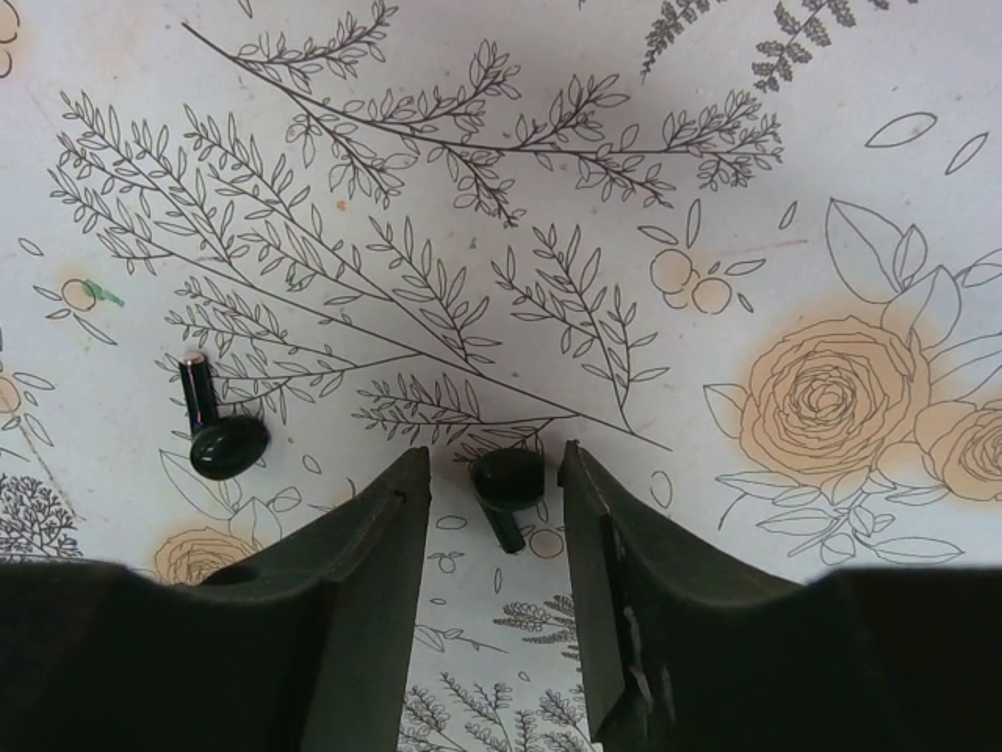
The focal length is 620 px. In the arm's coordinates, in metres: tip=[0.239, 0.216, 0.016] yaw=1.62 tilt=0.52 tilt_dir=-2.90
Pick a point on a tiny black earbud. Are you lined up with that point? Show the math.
Tiny black earbud: pixel (509, 477)
Where the gripper would land: (495, 461)
Gap right in the picture ≈ 0.004 m
Gap up in the picture ≈ -0.003 m
Picture right, in the arm's axes = (cos(yaw), sin(yaw)) = (cos(1.62), sin(1.62)) = (-0.049, 0.999)
Picture up, in the arm's axes = (-sin(yaw), cos(yaw)) = (-0.999, -0.049)
Move = gap right × picture right + gap up × picture up = 0.004 × (-0.049, 0.999) + (-0.003) × (-0.999, -0.049) = (0.003, 0.004) m
Target = tip + move = (0.239, 0.216) + (0.003, 0.004) = (0.242, 0.220) m
Length of the move = √(0.003² + 0.004²) = 0.005 m
Lined up (within 0.02 m)? 0.005 < 0.02, so yes
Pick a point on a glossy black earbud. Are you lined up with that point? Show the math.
Glossy black earbud: pixel (227, 445)
Where the gripper would land: (495, 461)
Gap right in the picture ≈ -0.065 m
Gap up in the picture ≈ 0.004 m
Picture right, in the arm's axes = (cos(yaw), sin(yaw)) = (cos(1.62), sin(1.62)) = (-0.049, 0.999)
Picture up, in the arm's axes = (-sin(yaw), cos(yaw)) = (-0.999, -0.049)
Move = gap right × picture right + gap up × picture up = -0.065 × (-0.049, 0.999) + 0.004 × (-0.999, -0.049) = (-0.001, -0.065) m
Target = tip + move = (0.239, 0.216) + (-0.001, -0.065) = (0.238, 0.151) m
Length of the move = √((-0.001)² + (-0.065)²) = 0.065 m
Lined up (within 0.02 m)? 0.065 ≥ 0.02, so no
